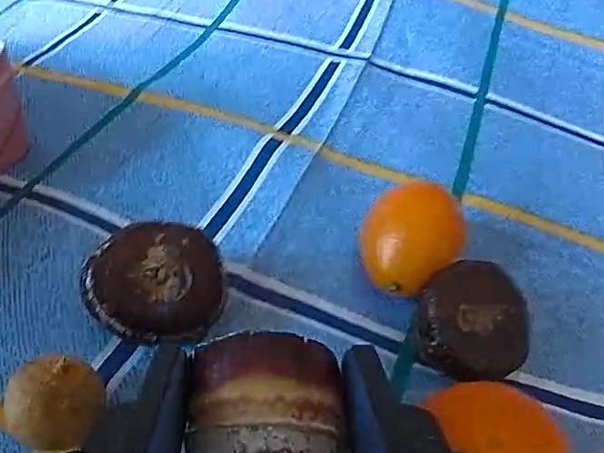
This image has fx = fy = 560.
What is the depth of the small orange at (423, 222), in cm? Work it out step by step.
Physical span ≈ 3.8 cm
Endpoints: (367, 271), (454, 196)
Apparent span = √((454 − 367)² + (271 − 196)²) = 115 px
Depth = focal length × physical span ÷ apparent span = 560 × 3.8 ÷ 115 = 18.5 cm
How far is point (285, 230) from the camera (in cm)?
19.9
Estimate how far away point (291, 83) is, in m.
0.275
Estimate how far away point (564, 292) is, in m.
0.181
